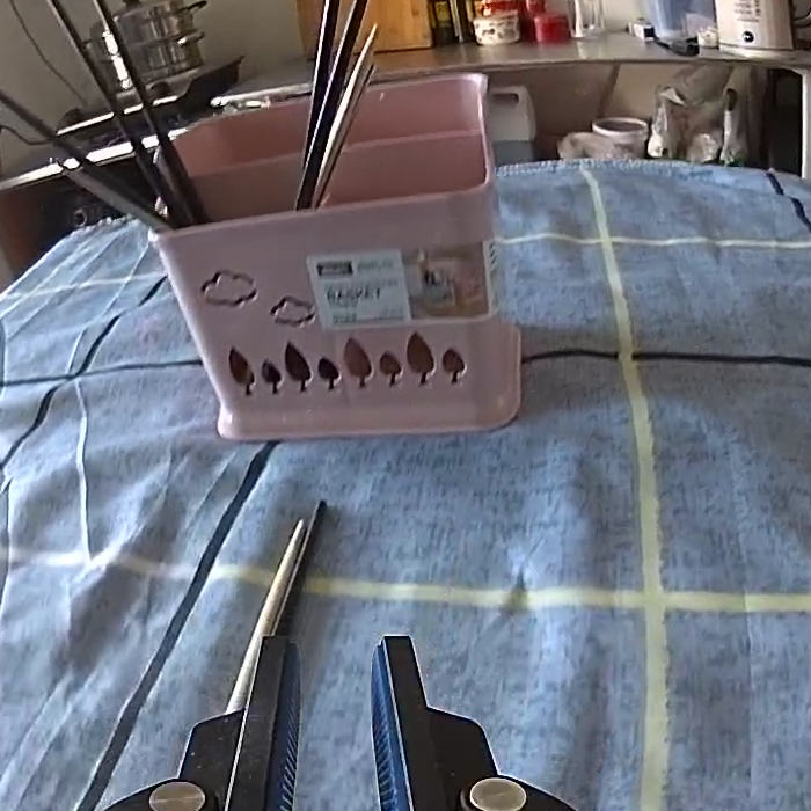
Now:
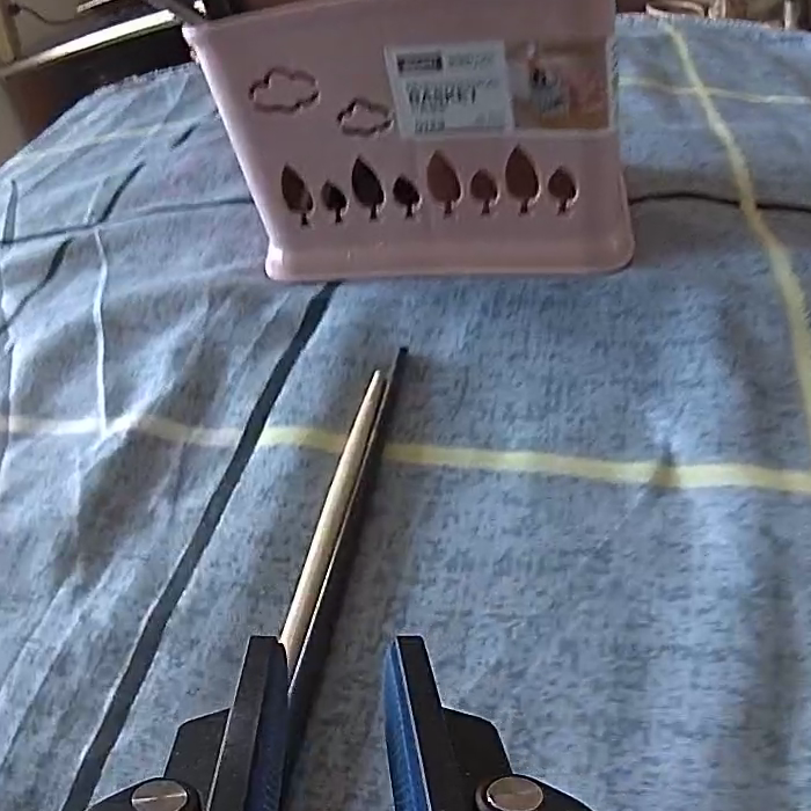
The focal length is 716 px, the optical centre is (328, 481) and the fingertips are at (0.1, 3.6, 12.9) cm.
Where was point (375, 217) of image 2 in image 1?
[305, 389]
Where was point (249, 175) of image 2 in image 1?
[204, 353]
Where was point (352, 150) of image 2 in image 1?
[284, 336]
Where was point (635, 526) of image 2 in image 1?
[488, 639]
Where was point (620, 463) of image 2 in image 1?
[482, 591]
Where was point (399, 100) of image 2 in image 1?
[319, 297]
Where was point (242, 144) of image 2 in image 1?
[197, 329]
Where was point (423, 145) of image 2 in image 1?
[339, 333]
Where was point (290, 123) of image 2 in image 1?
[234, 314]
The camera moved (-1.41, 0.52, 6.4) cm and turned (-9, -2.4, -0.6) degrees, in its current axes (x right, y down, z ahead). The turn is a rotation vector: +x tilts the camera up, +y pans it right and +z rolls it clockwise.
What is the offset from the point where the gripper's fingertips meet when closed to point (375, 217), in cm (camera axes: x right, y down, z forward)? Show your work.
Same point in image 1: (305, 389)
Lens distortion: too large to triangulate
Depth ≈ 25.4 cm
Right of the camera ≈ 1.8 cm
Down from the camera ≈ -9.9 cm
From the fingertips = (right, down, depth) - fingertips = (1.8, -9.9, 25.4) - (0.1, 3.6, 12.9) = (1.7, -13.5, 12.5) cm
Between the fingers? no
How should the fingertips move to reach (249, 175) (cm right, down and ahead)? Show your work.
Same point in image 1: (204, 353)
Lens distortion: too large to triangulate
Depth ≈ 25.4 cm
Right of the camera ≈ -3.0 cm
Down from the camera ≈ -11.7 cm
From the fingertips = (right, down, depth) - fingertips = (-3.0, -11.7, 25.4) - (0.1, 3.6, 12.9) = (-3.1, -15.3, 12.5) cm
Between the fingers? no
